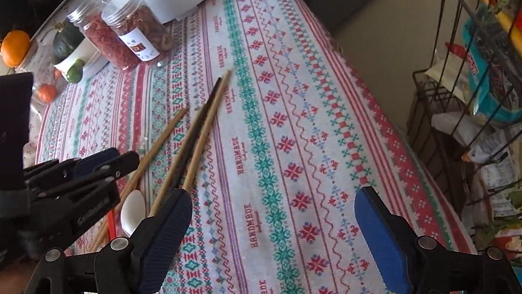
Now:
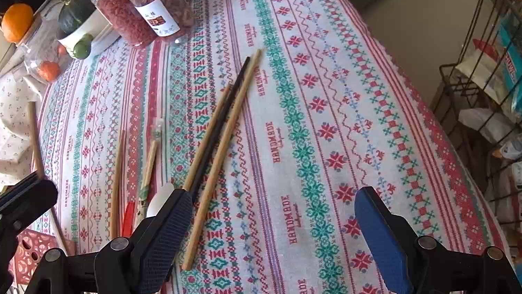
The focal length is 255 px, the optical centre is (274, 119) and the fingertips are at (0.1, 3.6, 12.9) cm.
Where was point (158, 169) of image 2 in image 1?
[142, 182]
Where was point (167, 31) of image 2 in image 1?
[148, 56]
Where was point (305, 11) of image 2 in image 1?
[272, 30]
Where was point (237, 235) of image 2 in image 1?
[207, 239]
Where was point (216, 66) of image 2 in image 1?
[191, 87]
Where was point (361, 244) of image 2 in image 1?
[318, 249]
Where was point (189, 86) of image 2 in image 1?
[169, 107]
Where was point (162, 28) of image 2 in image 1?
[143, 54]
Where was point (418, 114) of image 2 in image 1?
[374, 124]
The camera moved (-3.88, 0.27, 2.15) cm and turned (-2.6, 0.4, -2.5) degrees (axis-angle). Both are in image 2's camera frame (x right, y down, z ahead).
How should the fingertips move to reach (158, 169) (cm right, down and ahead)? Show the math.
In image 1: (142, 182)
Lens distortion: too large to triangulate
Depth ≈ 24.8 cm
Right of the camera ≈ -12.4 cm
Down from the camera ≈ 5.3 cm
From the fingertips = (right, down, depth) − fingertips = (-12.4, 5.3, 24.8) − (0.1, 3.6, 12.9) = (-12.5, 1.7, 11.9) cm
Between the fingers? no
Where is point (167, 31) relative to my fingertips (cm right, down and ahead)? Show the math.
In image 1: (148, 56)
Lens distortion: too large to triangulate
Depth ≈ 29.8 cm
Right of the camera ≈ -13.9 cm
Down from the camera ≈ -11.5 cm
From the fingertips = (right, down, depth) − fingertips = (-13.9, -11.5, 29.8) − (0.1, 3.6, 12.9) = (-14.0, -15.1, 16.9) cm
Between the fingers? no
